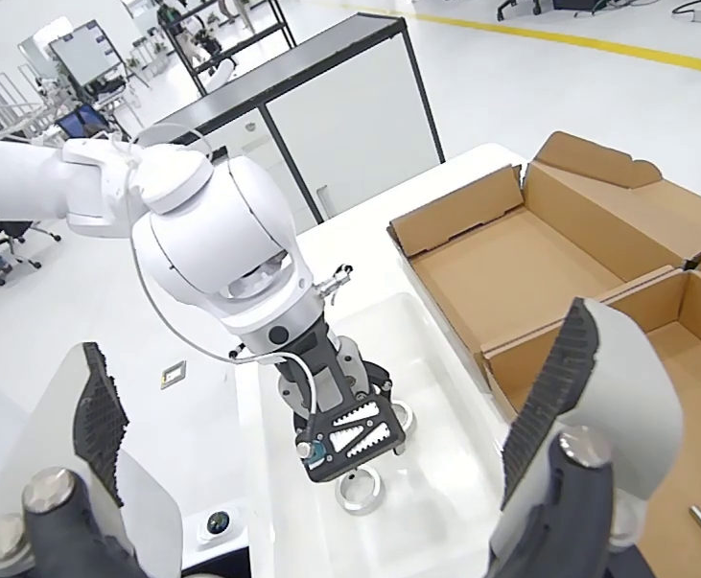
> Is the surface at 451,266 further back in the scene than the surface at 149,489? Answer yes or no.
Yes.
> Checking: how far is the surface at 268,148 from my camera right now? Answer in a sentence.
Along the camera's viewing axis, the surface at 268,148 is 4 feet out.
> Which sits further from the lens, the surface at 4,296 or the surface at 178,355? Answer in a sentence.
Between the surface at 4,296 and the surface at 178,355, the one that lies farther from the camera is the surface at 4,296.
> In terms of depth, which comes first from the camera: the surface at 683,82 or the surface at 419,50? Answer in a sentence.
For the surface at 683,82 versus the surface at 419,50, closer to the camera is the surface at 683,82.
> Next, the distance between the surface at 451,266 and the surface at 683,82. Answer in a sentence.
The surface at 451,266 and the surface at 683,82 sit about 7 feet from each other.
